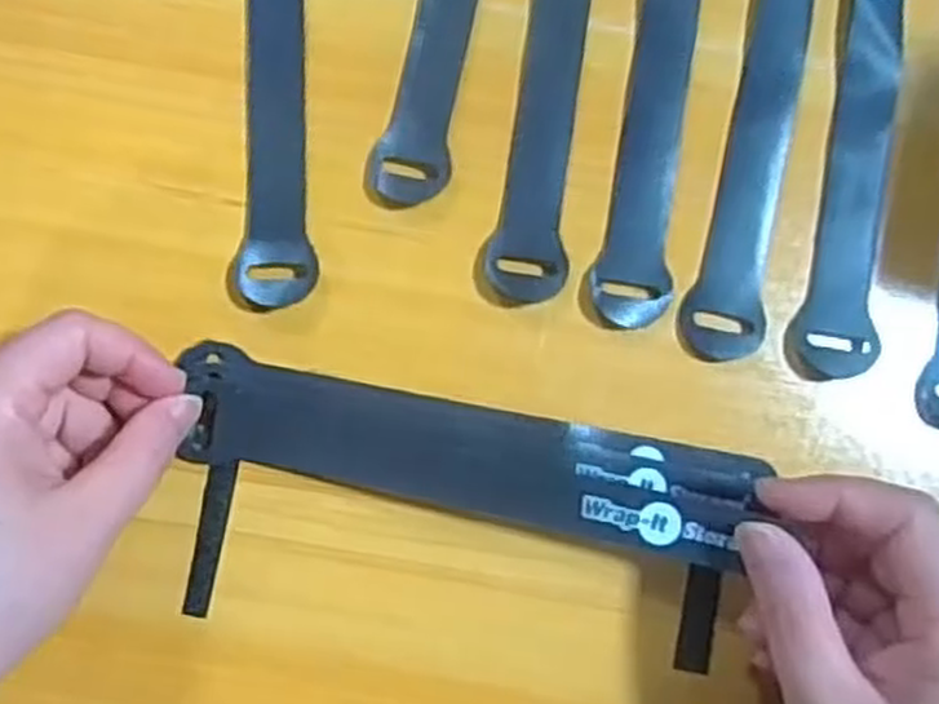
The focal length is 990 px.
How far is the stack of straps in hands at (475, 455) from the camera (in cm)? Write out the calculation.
Endpoints: (188, 387), (754, 512)
True size ~ 18.8 cm
Size in the image = sqrt((754 - 188)**2 + (512 - 387)**2) = 580 px
Distance = focal length * true size / size in the image = 990 * 18.8 / 580 = 32.1 cm
